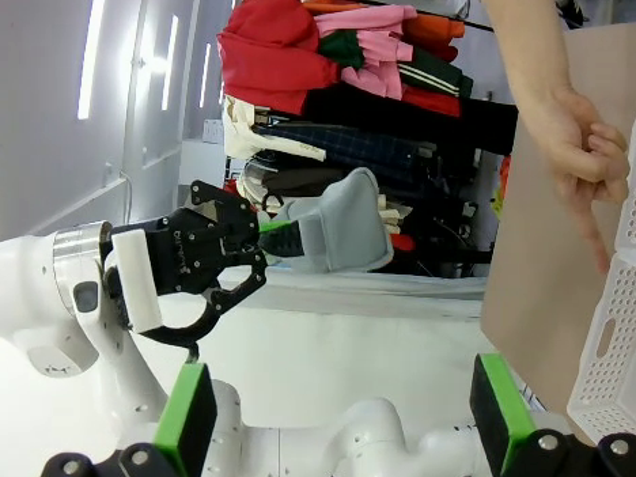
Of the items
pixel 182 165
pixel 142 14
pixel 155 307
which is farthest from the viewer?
pixel 182 165

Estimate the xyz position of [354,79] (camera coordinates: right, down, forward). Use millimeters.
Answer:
(123, -553, 1652)

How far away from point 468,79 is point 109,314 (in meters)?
1.682

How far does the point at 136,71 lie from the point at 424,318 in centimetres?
286.9

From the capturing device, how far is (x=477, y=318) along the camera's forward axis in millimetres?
1984

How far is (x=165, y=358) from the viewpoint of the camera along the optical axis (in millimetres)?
1781

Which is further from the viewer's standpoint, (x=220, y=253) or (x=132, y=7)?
(x=132, y=7)

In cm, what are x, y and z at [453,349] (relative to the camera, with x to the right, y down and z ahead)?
(56.2, 46.8, 197.2)

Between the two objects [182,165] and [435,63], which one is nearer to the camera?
[435,63]

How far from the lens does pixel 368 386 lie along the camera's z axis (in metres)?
1.972

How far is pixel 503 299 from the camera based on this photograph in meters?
0.868

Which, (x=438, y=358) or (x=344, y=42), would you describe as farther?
(x=438, y=358)

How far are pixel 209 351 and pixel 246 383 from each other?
0.201m

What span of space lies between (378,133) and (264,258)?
1404mm

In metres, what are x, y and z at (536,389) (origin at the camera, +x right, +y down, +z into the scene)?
(0.353, 0.248, 0.724)

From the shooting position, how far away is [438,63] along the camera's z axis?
1695mm

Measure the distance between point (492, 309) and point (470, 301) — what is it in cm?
133.2

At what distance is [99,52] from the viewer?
277.2 centimetres

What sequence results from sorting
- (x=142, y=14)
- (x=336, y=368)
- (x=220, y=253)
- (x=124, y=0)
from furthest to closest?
(x=142, y=14) > (x=124, y=0) > (x=336, y=368) > (x=220, y=253)

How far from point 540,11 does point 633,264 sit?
279mm

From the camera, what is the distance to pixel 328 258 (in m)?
0.391

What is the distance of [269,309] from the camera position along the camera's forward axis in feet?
6.188

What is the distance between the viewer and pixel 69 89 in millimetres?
2466
